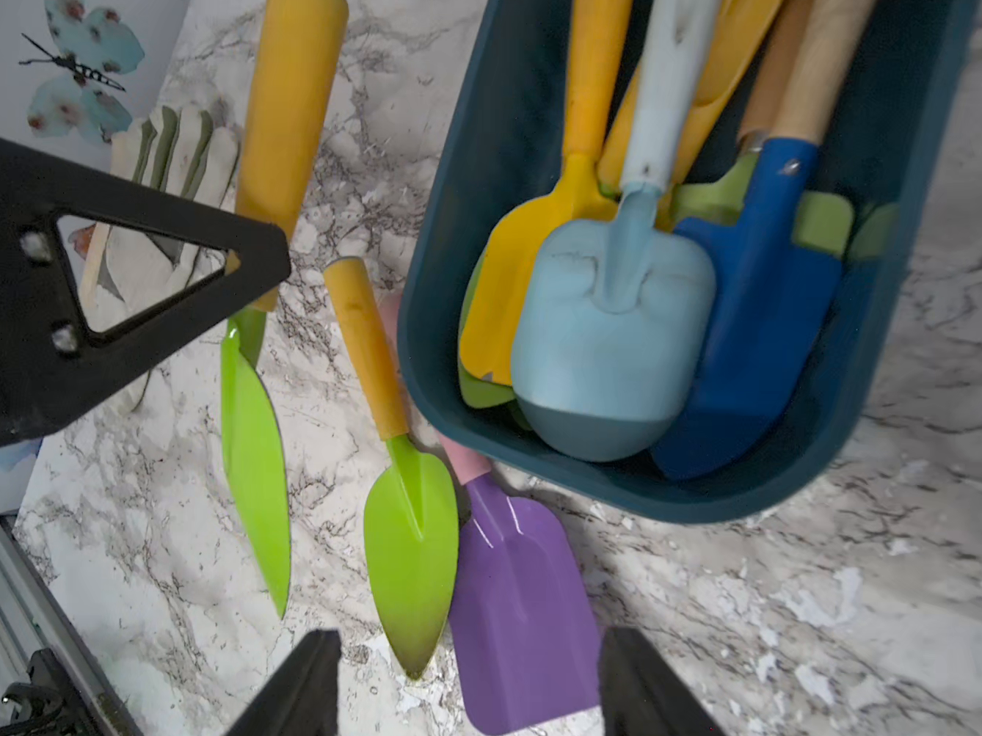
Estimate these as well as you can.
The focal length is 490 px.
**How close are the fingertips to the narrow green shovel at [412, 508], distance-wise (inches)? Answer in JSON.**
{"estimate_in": 7.0}

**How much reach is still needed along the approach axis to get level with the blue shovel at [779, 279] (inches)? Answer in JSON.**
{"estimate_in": 4.8}

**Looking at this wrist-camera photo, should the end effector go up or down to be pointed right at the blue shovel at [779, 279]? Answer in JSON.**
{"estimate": "up"}

